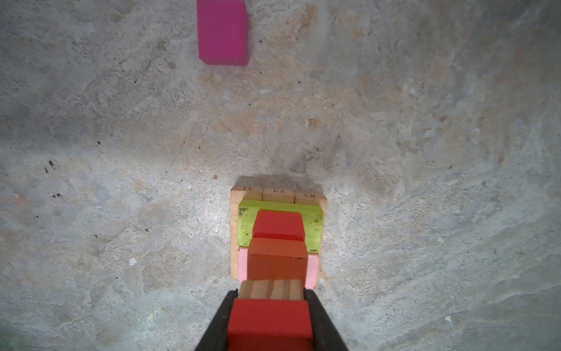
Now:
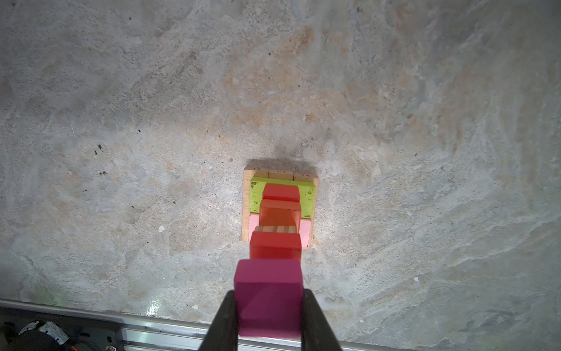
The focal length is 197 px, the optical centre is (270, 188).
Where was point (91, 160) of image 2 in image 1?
[41, 179]
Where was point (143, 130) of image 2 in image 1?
[104, 141]
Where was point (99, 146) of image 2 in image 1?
[50, 163]
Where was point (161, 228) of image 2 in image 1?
[132, 261]
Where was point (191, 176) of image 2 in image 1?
[166, 198]
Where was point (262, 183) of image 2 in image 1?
[254, 210]
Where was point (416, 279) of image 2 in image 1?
[449, 319]
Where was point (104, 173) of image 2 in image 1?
[59, 195]
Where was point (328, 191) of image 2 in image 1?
[338, 214]
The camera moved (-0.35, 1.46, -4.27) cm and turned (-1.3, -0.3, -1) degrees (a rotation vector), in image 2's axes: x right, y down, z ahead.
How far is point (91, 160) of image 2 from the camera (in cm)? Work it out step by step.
Same point in image 1: (41, 179)
Lens distortion: small
Corrected for the turn = (41, 179) rotated by (1.3, 0.3, 1) degrees = (43, 171)
Disparity in x = 43 - 91 = -48 px
Pixels from centre = 43 - 270 = -227 px
Depth = (focal length * move right - pixels from centre * move ahead) / disparity = (197 * (-0.35) - (-227) * (-4.27)) / (-48) = (-68.95 - 969.29) / (-48) = -1038.24 / (-48) = 21.6 cm
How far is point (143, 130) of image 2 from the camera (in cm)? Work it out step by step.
Same point in image 1: (104, 141)
Lens distortion: small
Corrected for the turn = (104, 141) rotated by (1.3, 0.3, 1) degrees = (106, 134)
Disparity in x = 106 - 143 = -37 px
Pixels from centre = 106 - 270 = -164 px
Depth = (focal length * move right - pixels from centre * move ahead) / disparity = (197 * (-0.35) - (-164) * (-4.27)) / (-37) = (-68.95 - 700.28) / (-37) = -769.23 / (-37) = 20.8 cm
